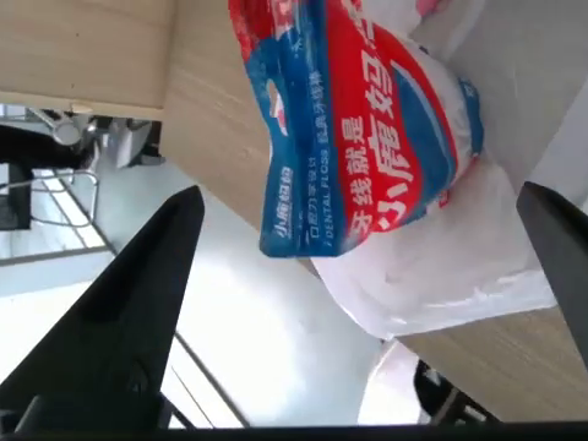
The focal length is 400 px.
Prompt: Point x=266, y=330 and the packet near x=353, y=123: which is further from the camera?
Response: point x=266, y=330

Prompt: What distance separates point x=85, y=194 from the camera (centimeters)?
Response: 275.1

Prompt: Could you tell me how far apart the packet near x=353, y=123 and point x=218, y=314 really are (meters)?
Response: 1.906

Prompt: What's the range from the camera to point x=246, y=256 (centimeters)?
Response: 182.7

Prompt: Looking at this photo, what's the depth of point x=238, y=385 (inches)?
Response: 74.7

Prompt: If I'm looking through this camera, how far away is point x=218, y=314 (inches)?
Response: 78.8

